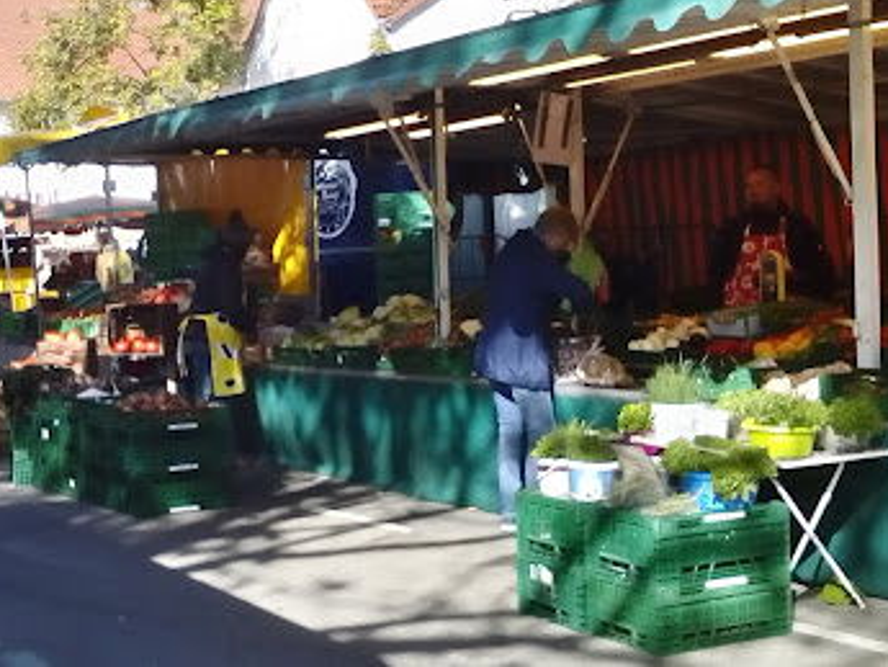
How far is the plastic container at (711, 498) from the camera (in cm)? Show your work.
Edges: (678, 477), (753, 503)
True size ≈ 33.4 cm
Size in the image = sqrt((753 - 678)^2 + (503 - 477)^2) = 79 px
Focal length ≈ 1510 px
Depth = focal length * true size / size in the image = 1510 * 33.4 / 79 = 638.4 cm
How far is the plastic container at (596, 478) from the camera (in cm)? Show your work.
Edges: (568, 471), (618, 471)
True size ≈ 22.1 cm
Size in the image = 618 - 568 = 50 px
Depth = focal length * true size / size in the image = 1510 * 22.1 / 50 = 667.4 cm
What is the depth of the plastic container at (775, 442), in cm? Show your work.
Edges: (741, 427), (816, 436)
True size ≈ 32.7 cm
Size in the image = sqrt((816 - 741)^2 + (436 - 427)^2) = 76 px
Depth = focal length * true size / size in the image = 1510 * 32.7 / 76 = 649.7 cm
